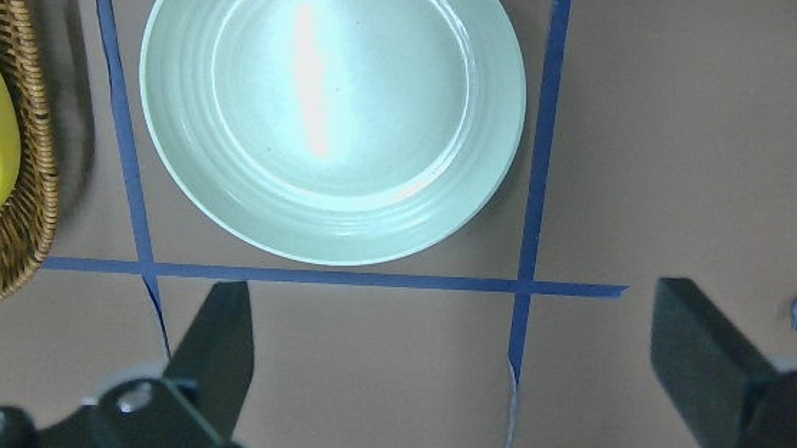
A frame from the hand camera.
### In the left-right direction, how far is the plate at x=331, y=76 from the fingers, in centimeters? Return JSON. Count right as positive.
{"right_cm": -5.4}

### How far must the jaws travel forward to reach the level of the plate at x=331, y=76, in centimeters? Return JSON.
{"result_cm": 20.6}

